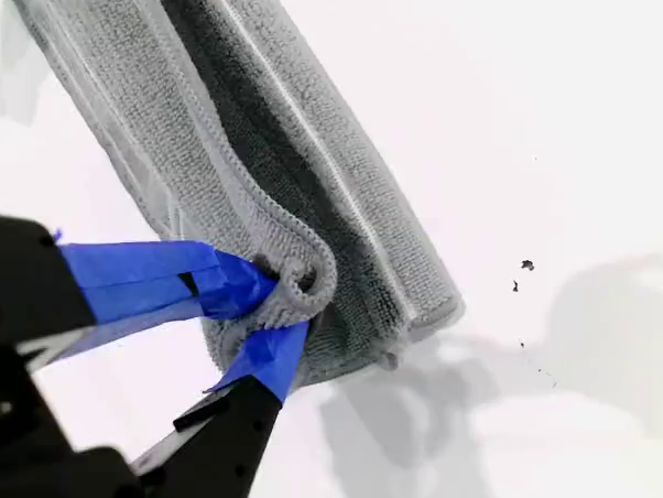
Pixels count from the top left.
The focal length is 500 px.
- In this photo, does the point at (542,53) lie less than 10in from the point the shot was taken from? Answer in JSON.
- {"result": true}
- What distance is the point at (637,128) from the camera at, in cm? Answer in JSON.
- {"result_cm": 14.2}
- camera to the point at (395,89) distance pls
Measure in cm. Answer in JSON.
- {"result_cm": 16.7}
